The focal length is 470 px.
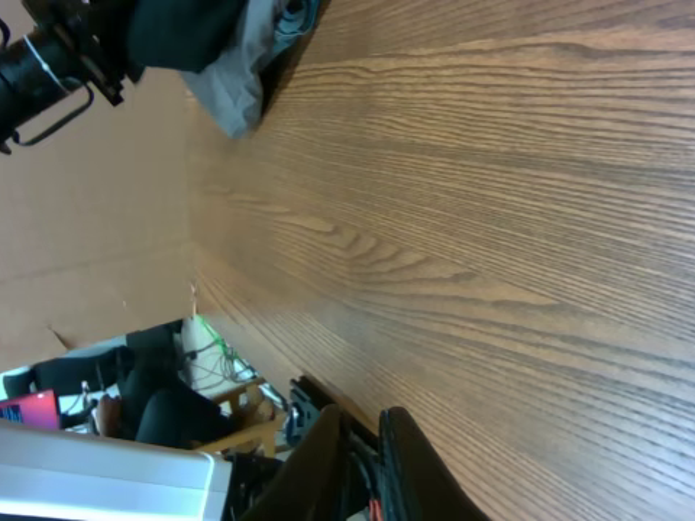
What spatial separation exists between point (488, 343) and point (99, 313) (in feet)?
2.405

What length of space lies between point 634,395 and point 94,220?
0.809 m

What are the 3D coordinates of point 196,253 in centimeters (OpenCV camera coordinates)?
(-27.6, -1.2, 86.8)

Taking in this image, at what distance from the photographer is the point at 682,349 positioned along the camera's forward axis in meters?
0.244

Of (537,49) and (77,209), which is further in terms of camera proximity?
(77,209)

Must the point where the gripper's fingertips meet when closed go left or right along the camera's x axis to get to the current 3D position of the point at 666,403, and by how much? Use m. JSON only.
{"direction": "right", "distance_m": 0.175}

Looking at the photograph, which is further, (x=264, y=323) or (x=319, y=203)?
(x=264, y=323)

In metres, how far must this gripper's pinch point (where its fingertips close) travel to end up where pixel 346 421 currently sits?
0.454

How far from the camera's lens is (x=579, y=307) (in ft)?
0.946

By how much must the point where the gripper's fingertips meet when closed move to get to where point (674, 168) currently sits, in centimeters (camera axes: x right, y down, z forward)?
(16.7, -8.2, 14.2)

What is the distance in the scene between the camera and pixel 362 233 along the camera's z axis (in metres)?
0.457

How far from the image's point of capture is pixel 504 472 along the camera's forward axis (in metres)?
0.352

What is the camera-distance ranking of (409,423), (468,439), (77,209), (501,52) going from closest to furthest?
(409,423) → (501,52) → (468,439) → (77,209)

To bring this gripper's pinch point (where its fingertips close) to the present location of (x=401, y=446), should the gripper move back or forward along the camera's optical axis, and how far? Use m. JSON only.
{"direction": "back", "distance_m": 0.023}

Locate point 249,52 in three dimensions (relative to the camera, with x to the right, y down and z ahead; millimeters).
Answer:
(-97, -206, 467)

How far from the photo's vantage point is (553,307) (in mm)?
302

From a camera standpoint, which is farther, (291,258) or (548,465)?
(291,258)

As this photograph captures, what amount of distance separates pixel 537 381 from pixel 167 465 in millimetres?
289

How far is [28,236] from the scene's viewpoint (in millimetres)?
753

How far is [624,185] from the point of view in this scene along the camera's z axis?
0.844ft

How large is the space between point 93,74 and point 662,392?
0.509 meters

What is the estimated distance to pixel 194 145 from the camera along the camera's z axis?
0.803 metres

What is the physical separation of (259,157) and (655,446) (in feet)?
1.687

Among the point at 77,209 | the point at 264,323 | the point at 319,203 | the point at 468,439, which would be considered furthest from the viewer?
the point at 77,209

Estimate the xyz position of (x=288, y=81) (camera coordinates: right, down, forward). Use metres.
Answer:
(-0.066, -0.202, 0.532)

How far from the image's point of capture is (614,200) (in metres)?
0.263

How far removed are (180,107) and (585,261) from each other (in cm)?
74.9
